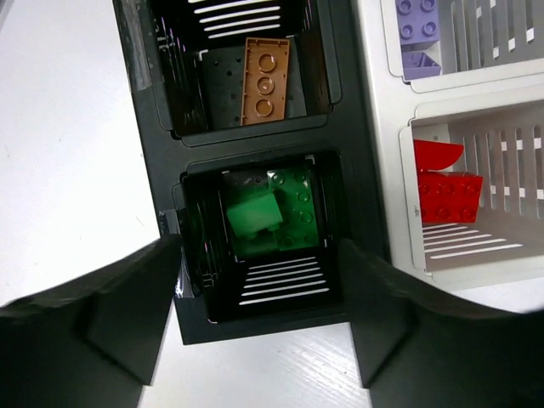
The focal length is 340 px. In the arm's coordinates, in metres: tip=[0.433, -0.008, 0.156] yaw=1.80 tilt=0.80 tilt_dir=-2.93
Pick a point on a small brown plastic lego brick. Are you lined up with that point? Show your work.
Small brown plastic lego brick: pixel (267, 54)
Where the gripper would land if lowered vertically: (261, 221)
Offset right in the image ≈ 0.003 m
Offset up in the image ≈ 0.119 m
Image right, in the arm's axes = (cos(yaw), sin(yaw)) = (cos(1.80), sin(1.80)) = (-0.227, 0.974)
Image up, in the arm's axes = (-sin(yaw), cos(yaw)) = (-0.974, -0.227)
Move = offset right × image right + offset up × image up = 0.003 × (-0.227, 0.974) + 0.119 × (-0.974, -0.227) = (-0.117, -0.024) m
Target = tip + move = (0.433, -0.008) + (-0.117, -0.024) = (0.316, -0.032) m
Distance to move = √((-0.117)² + (-0.024)²) = 0.119 m
Lined up (within 0.02 m)? 0.119 ≥ 0.02, so no
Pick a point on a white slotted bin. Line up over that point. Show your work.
White slotted bin: pixel (494, 34)
Where the gripper would land if lowered vertically: (261, 221)
Offset right in the image ≈ 0.138 m
Offset up in the image ≈ 0.117 m
Image right, in the arm's axes = (cos(yaw), sin(yaw)) = (cos(1.80), sin(1.80)) = (-0.227, 0.974)
Image up, in the arm's axes = (-sin(yaw), cos(yaw)) = (-0.974, -0.227)
Move = offset right × image right + offset up × image up = 0.138 × (-0.227, 0.974) + 0.117 × (-0.974, -0.227) = (-0.145, 0.108) m
Target = tip + move = (0.433, -0.008) + (-0.145, 0.108) = (0.288, 0.100) m
Distance to move = √((-0.145)² + 0.108²) = 0.181 m
Lined up before moving (within 0.02 m)? 0.181 ≥ 0.02, so no
